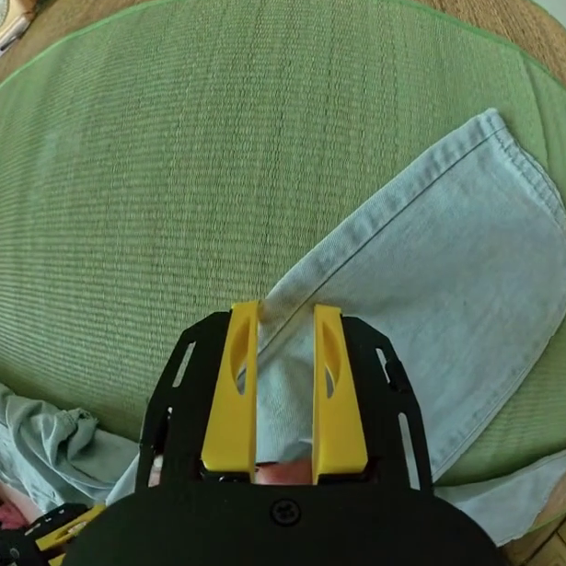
Determine the distance from the point at [397, 93] to the mat at [191, 141]. I need it in centimeters.
=> 16.7 centimeters
Please tell me the depth of the mat at [191, 141] as seen from the camera. I need it in centimeters.
=> 16.5 centimeters
Determine whether the point at [338, 149] is positioned at a distance of less than 10 centimeters from the camera. Return a boolean.
=> False
What's the depth of the point at [247, 116] in this frame? I need it in centimeters.
=> 16.9 centimeters
Checking: how far is the point at [421, 136] from my camera right now? I need it in centimeters.
=> 17.0 centimeters
At what distance from the camera does the point at [261, 83] appear? I need it in centimeters.
=> 17.8 centimeters
please estimate depth for the point at [397, 93]
I need it in centimeters.
=> 17.1 centimeters
